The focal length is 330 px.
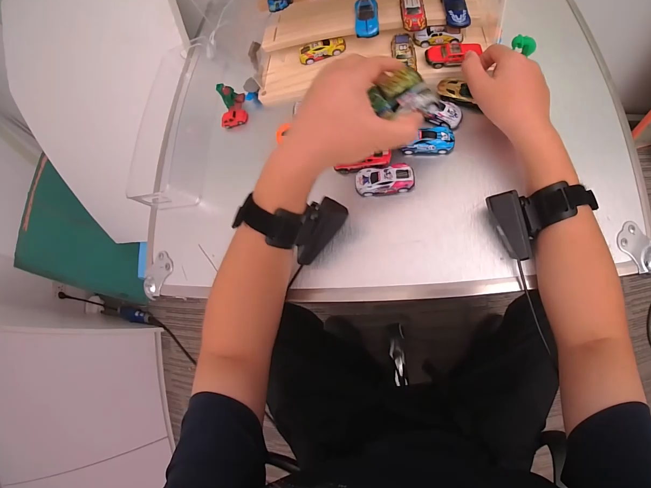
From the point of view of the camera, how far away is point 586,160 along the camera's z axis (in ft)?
0.976

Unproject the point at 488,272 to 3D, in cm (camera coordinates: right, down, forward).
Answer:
(16.9, 3.3, 31.7)

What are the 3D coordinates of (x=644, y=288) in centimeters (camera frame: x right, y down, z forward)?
(110.4, 19.7, 75.8)

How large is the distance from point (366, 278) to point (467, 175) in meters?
0.161

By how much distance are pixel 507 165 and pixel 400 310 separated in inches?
29.23

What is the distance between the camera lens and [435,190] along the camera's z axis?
349 mm

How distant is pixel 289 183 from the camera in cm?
28.2

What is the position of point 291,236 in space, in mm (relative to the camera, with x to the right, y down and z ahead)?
(-31, -7, 297)

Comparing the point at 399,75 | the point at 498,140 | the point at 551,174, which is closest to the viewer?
the point at 551,174

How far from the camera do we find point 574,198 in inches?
9.40

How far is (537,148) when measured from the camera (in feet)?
0.829

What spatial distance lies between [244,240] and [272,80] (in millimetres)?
264

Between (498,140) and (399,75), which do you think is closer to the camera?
(399,75)

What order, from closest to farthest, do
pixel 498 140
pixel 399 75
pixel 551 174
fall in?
1. pixel 551 174
2. pixel 399 75
3. pixel 498 140

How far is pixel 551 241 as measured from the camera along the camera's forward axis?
0.257 meters

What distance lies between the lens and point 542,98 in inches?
9.97

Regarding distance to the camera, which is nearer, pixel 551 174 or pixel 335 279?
pixel 551 174

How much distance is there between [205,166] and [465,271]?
14.91 inches

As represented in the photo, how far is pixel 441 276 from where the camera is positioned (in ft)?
1.092

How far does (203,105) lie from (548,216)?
1.689ft

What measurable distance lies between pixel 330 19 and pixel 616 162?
43.0 centimetres

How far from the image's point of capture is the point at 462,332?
94.0 cm
